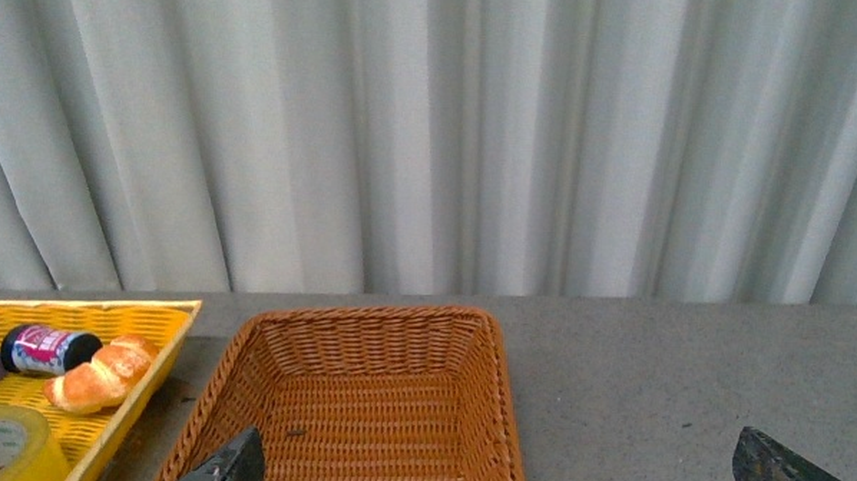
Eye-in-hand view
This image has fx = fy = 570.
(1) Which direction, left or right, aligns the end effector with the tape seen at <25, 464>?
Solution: My answer: left.
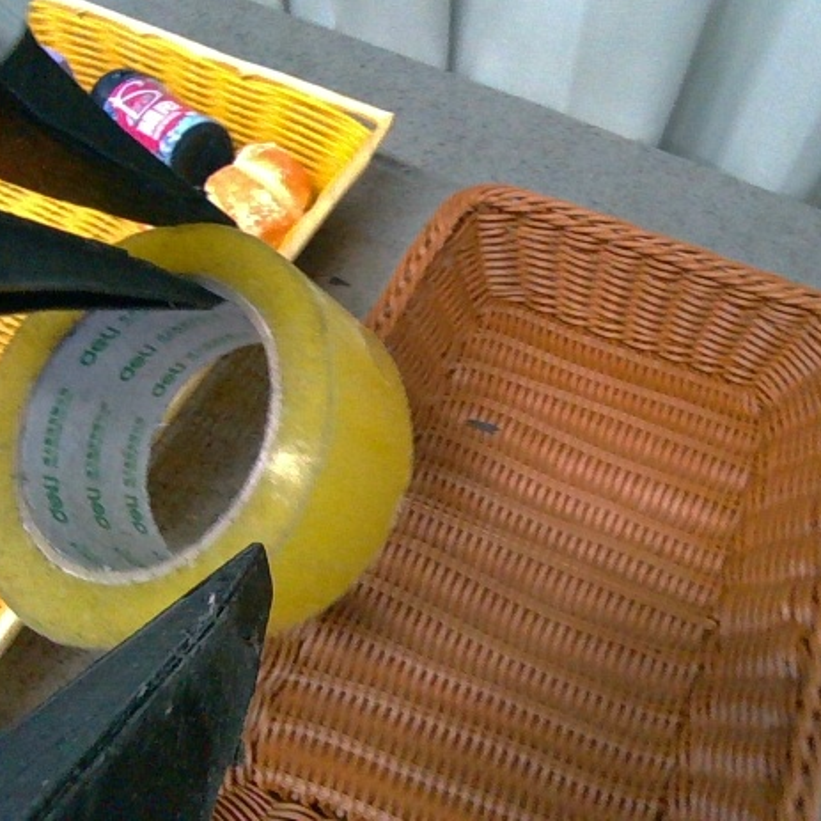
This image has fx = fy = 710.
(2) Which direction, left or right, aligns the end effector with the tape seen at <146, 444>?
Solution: My answer: left.
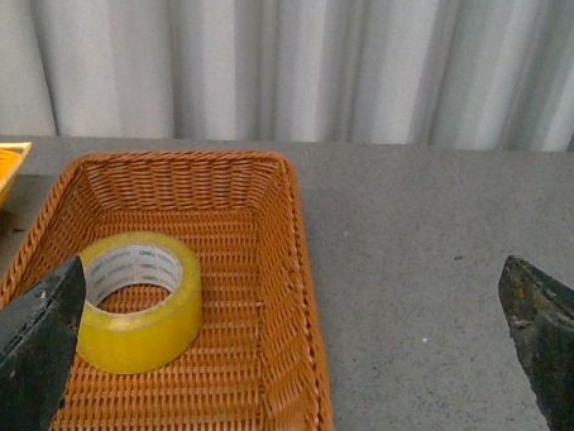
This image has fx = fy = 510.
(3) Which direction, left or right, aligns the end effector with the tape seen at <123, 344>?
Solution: My answer: left.
